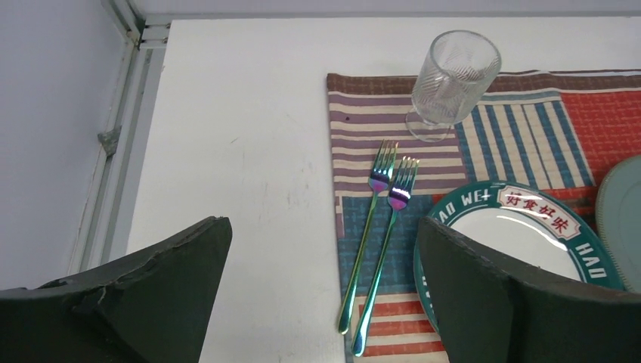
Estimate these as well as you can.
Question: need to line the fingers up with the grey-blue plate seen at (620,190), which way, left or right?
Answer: right

